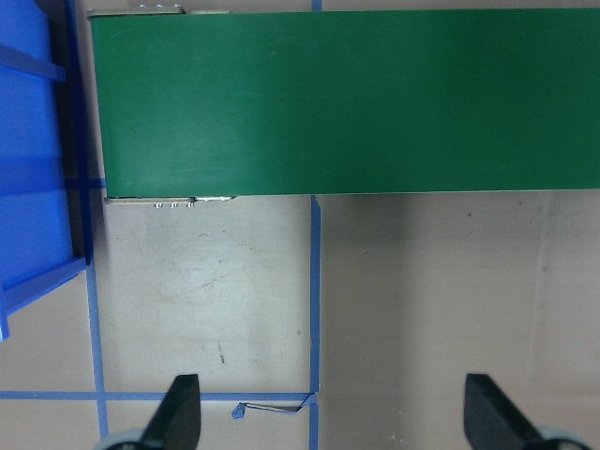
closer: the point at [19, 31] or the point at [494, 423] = the point at [494, 423]
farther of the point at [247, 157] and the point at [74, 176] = the point at [74, 176]
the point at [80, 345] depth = 47 cm
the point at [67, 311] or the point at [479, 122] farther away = the point at [67, 311]
